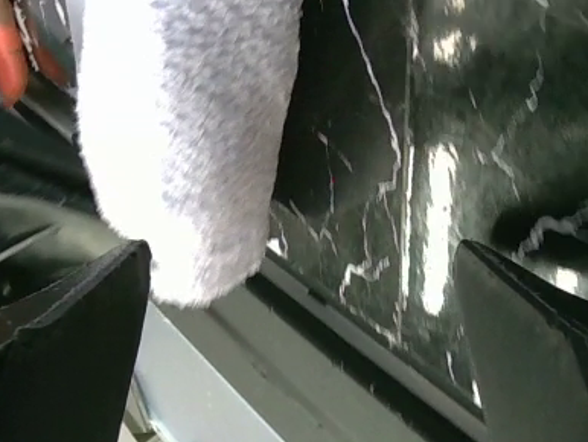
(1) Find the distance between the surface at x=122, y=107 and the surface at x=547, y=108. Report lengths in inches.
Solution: 3.9 inches
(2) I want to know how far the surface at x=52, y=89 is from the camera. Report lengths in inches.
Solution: 16.3 inches
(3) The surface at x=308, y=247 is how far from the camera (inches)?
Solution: 9.0 inches
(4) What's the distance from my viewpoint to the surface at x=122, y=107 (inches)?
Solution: 5.9 inches
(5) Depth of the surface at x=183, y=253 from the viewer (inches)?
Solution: 7.2 inches
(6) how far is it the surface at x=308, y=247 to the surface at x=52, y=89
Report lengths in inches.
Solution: 10.9 inches
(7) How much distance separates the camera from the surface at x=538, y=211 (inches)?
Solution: 5.2 inches
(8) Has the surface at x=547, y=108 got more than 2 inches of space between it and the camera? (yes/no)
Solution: Yes
